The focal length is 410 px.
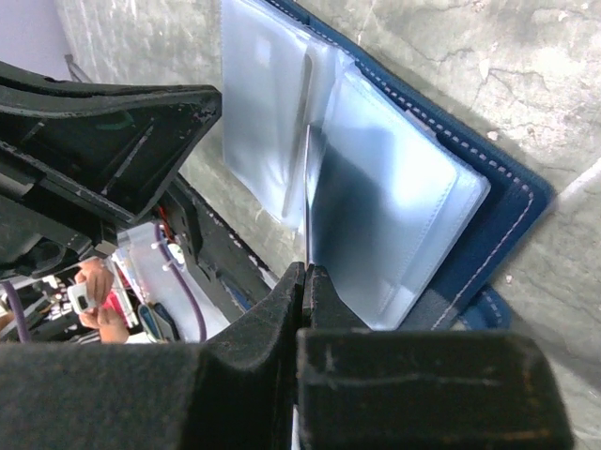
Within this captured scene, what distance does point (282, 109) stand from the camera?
0.552ft

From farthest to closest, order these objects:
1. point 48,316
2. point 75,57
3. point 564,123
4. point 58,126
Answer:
point 48,316 → point 75,57 → point 58,126 → point 564,123

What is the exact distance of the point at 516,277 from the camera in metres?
0.117

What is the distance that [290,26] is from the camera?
14.7 centimetres

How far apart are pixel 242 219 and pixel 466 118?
190 mm

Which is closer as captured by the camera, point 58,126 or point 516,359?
point 516,359

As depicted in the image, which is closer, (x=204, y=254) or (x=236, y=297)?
(x=236, y=297)

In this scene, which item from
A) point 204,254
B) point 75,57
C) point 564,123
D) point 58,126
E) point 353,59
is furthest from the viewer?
point 75,57

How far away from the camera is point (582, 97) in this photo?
0.282 feet

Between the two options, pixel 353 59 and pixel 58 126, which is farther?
pixel 58 126

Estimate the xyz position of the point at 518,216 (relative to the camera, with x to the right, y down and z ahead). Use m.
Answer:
(0.059, -0.002, 0.106)

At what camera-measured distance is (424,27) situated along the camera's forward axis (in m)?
0.112

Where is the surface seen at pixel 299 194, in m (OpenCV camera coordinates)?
(0.000, -0.014, 0.192)

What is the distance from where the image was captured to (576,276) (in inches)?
4.02

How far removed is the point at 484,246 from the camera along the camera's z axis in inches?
4.65

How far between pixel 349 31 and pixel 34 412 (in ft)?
0.446

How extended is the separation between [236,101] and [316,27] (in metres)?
0.066

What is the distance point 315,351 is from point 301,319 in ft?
0.222

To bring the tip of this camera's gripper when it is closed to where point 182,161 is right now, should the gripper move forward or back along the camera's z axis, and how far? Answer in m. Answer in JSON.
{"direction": "forward", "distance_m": 0.077}

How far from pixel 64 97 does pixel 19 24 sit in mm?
450

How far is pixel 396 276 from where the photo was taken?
15.1 cm

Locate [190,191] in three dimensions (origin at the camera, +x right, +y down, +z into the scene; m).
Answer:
(-0.093, -0.028, 0.349)

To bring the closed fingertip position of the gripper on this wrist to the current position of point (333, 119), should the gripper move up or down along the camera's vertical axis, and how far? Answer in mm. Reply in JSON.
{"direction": "up", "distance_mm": 58}

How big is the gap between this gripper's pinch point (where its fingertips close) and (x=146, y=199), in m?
0.118

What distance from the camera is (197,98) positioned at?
0.700 ft

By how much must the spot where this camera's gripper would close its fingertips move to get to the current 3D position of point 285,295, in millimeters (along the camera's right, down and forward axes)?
(-8, 1, -39)

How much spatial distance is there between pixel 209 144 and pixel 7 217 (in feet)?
0.414
